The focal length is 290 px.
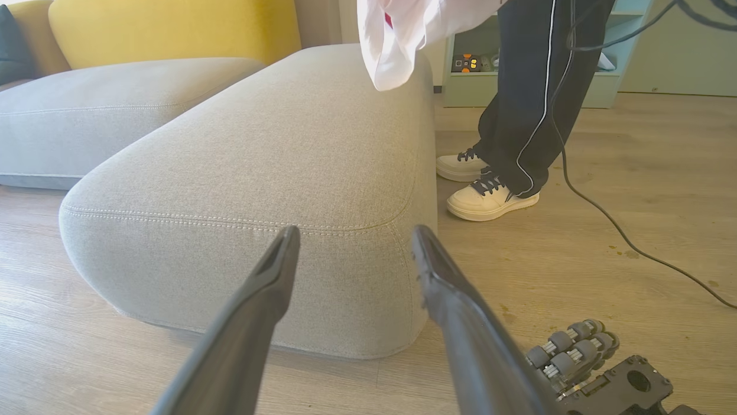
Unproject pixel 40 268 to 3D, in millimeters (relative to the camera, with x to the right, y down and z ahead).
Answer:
(-923, 172, 761)

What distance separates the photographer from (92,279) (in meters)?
0.441

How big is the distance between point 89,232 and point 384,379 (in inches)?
20.24

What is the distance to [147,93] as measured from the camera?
0.771 meters

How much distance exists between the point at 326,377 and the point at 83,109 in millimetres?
955

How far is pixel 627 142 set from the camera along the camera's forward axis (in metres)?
1.175

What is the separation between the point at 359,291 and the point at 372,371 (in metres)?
0.274

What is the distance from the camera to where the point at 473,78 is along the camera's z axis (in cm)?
151.6

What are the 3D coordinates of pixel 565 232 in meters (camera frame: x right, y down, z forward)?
(0.537, 0.069, 0.796)

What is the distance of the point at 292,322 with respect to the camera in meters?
0.397

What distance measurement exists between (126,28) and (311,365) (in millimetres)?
1462

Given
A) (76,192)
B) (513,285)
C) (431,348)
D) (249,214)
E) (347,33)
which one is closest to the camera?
(249,214)

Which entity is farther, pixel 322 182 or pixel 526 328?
pixel 526 328

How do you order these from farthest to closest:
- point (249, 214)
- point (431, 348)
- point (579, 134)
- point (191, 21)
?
1. point (579, 134)
2. point (191, 21)
3. point (431, 348)
4. point (249, 214)

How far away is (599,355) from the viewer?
0.354 metres

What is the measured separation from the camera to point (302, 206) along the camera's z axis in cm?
34.0

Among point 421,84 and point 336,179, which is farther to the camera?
point 421,84

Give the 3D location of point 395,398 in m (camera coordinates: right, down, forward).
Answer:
(0.045, 0.323, 0.495)

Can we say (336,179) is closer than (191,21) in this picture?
Yes

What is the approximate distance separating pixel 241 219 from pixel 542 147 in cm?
69.0

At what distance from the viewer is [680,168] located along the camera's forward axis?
1013mm

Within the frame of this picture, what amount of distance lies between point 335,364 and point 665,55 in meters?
2.270

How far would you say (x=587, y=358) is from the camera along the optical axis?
1.122 ft
